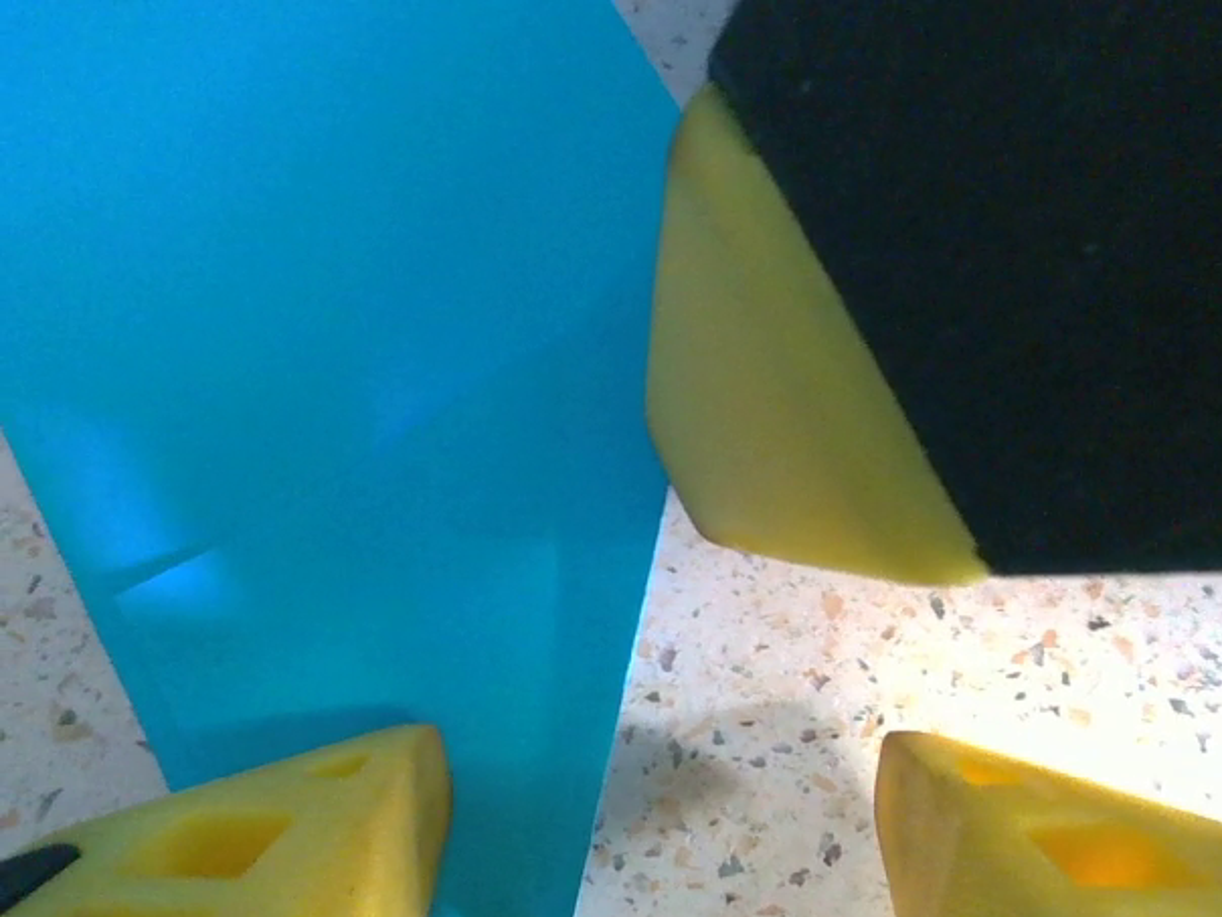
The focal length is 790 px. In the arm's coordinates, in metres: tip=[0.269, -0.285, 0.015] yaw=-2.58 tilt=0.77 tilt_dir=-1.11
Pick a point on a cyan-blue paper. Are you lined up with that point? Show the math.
Cyan-blue paper: at (330, 243)
Where the gripper would land if it went straight down: (655, 771)
Gap right in the picture ≈ -0.047 m
Gap up in the picture ≈ 0.071 m
Picture right, in the arm's axes = (cos(yaw), sin(yaw)) = (cos(-2.58), sin(-2.58)) = (-0.846, -0.533)
Picture up, in the arm's axes = (-sin(yaw), cos(yaw)) = (0.533, -0.846)
Move = gap right × picture right + gap up × picture up = -0.047 × (-0.846, -0.533) + 0.071 × (0.533, -0.846) = (0.078, -0.035) m
Target = tip + move = (0.269, -0.285) + (0.078, -0.035) = (0.347, -0.320) m
Distance to move = √(0.078² + (-0.035)²) = 0.085 m
Lined up (within 0.02 m)? 0.085 ≥ 0.02, so no
